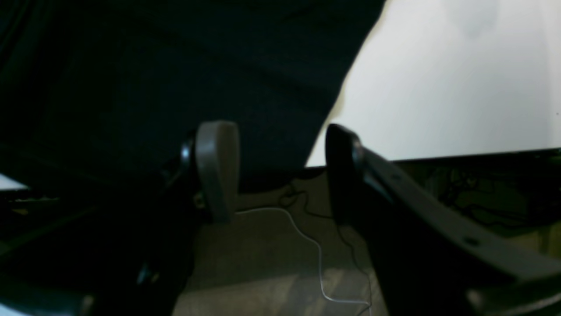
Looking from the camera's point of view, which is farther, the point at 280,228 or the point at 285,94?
the point at 280,228

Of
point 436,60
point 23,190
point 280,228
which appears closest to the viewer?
point 23,190

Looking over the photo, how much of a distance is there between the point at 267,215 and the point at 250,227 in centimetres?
7.7

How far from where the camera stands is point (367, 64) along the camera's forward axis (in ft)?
0.542

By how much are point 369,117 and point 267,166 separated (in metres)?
0.079

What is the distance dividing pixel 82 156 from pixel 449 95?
24.6cm

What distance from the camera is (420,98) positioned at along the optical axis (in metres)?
0.176

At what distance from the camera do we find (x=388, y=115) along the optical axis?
17.0cm

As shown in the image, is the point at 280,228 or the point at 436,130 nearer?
the point at 436,130

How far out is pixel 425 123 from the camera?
0.177m

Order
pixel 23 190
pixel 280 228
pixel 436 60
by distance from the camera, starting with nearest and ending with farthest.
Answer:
1. pixel 23 190
2. pixel 436 60
3. pixel 280 228

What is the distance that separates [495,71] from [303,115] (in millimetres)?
168

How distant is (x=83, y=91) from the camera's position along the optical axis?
5.13 inches

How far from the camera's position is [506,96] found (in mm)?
194

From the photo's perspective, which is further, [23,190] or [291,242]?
[291,242]

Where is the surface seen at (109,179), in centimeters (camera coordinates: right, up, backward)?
(-9.6, -1.2, -13.4)

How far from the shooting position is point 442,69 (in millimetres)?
179

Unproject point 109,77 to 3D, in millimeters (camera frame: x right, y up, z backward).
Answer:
(-96, 45, -134)

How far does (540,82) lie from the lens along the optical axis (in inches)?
7.99

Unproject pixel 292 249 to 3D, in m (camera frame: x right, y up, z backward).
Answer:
(0.042, -0.349, -0.927)

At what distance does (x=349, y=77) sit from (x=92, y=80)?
0.507 feet

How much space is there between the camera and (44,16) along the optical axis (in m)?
0.123

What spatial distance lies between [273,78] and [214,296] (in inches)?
36.84
